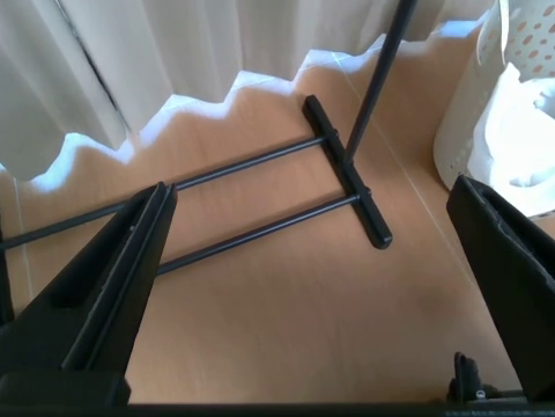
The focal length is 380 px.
**Point [421, 146] — depth in inches?**
Roughly 36.1 in.

**From this vantage point, how far off is point [304, 374] in inches?**
Roughly 27.5 in.

**For this image, is point [269, 273] less than 10 in away from the camera? (yes/no)**
No.

**So how far away from us is point [226, 324] in this picture in inches?**
Roughly 28.8 in.

